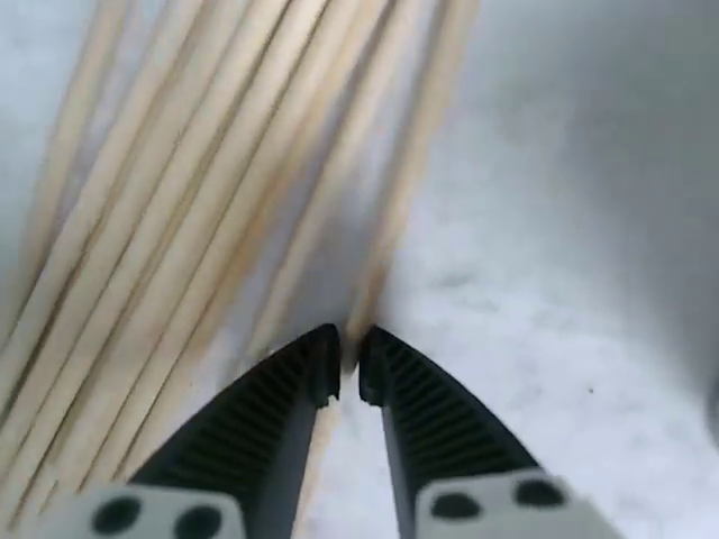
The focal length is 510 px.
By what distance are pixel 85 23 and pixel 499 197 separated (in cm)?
10.3

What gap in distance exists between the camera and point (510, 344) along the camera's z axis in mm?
130

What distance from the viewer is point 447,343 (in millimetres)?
132

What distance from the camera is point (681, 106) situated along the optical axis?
110 mm

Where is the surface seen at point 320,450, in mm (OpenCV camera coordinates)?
(-9, 53, 145)

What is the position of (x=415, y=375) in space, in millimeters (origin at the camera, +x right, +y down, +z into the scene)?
(13, 24, 110)

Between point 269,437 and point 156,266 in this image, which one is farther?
point 156,266

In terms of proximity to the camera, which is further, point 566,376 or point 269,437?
point 566,376

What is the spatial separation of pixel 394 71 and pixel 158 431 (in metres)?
0.114

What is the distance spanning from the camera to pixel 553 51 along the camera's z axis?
11.0 cm

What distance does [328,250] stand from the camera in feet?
0.422

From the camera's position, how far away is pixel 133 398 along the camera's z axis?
14.0 centimetres

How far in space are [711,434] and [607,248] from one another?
5.8 centimetres

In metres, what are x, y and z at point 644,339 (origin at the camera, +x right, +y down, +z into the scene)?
(0.072, 0.019, 0.126)

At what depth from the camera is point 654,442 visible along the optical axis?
133mm

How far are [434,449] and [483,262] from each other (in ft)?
0.169

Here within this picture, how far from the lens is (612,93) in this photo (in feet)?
0.365

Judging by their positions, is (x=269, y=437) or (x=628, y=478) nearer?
(x=269, y=437)

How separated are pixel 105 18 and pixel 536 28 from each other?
0.095 metres

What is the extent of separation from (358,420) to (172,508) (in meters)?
0.071

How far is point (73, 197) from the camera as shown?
0.422 ft
